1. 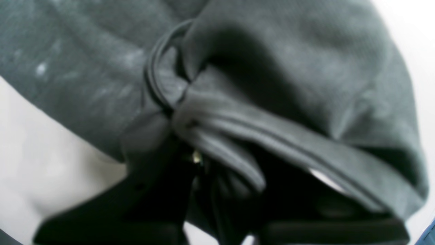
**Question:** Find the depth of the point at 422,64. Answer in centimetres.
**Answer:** 15

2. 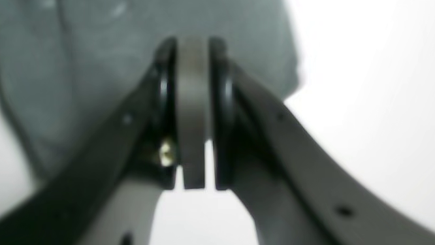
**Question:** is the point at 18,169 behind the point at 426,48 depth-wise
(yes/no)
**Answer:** No.

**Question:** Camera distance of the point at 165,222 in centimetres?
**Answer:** 25

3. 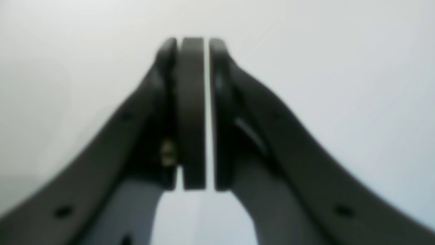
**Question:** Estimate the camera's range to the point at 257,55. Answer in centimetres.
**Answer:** 20

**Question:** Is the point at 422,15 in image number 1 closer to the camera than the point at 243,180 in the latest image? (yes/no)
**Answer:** No.

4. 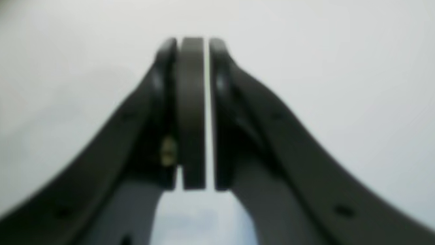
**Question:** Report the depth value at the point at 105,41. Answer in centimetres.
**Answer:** 17

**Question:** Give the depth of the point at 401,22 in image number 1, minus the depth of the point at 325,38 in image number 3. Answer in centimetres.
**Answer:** -7

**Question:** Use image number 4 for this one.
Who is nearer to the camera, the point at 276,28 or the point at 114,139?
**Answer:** point at 114,139

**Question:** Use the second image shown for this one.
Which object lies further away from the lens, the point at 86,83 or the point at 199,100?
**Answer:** point at 86,83

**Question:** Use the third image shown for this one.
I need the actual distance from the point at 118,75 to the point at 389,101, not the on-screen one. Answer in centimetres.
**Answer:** 15

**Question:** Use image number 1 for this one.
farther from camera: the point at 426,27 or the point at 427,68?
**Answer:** point at 427,68

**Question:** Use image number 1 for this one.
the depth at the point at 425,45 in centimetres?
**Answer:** 14

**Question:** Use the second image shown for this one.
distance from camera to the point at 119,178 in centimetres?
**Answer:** 7

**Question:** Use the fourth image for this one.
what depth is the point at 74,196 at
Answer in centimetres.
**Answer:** 6

